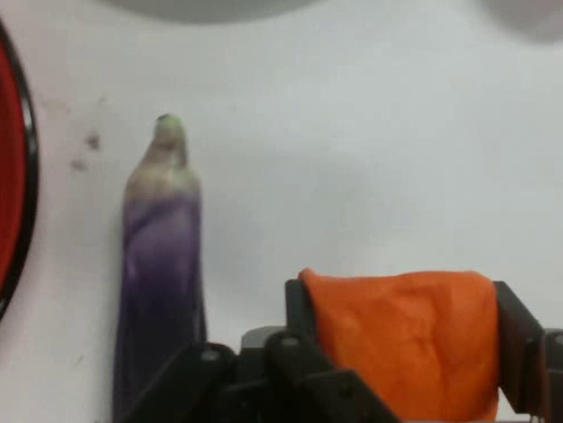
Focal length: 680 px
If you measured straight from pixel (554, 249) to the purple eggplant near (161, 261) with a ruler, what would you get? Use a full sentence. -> The purple eggplant near (161, 261) lies at a distance from pixel (554, 249) of about 6.2 in.
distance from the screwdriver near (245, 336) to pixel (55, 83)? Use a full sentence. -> I can't see the screwdriver here.
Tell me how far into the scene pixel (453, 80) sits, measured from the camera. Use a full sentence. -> Measured from the camera, pixel (453, 80) is 11.3 in away.
